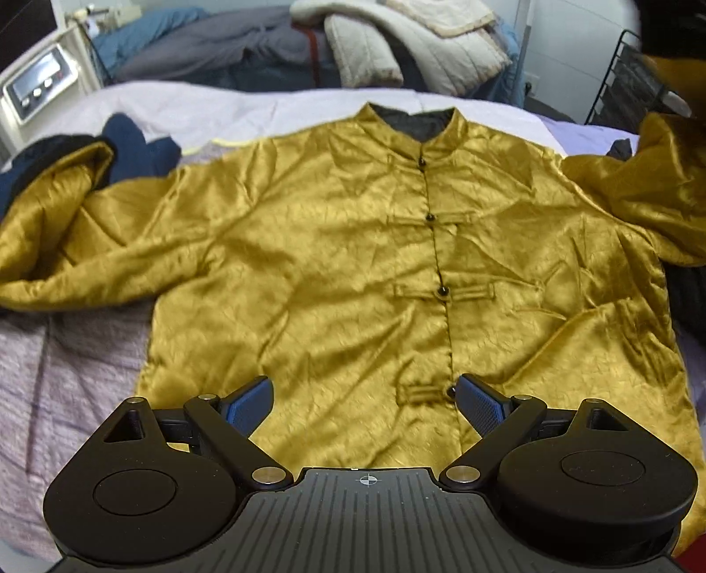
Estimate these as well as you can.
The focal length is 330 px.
<question>Compute the depth of the navy garment near <132, 145> in camera coordinates. Give it in mm. Return JSON.</question>
<answer>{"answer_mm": 329}</answer>
<question>is the cream quilt near <431, 53> behind the shiny gold jacket near <335, 264> depth-wise
Return JSON.</question>
<answer>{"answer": true}</answer>
<question>What distance separates pixel <307, 78> from the camera (mm)? Return JSON.</question>
<answer>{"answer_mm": 762}</answer>
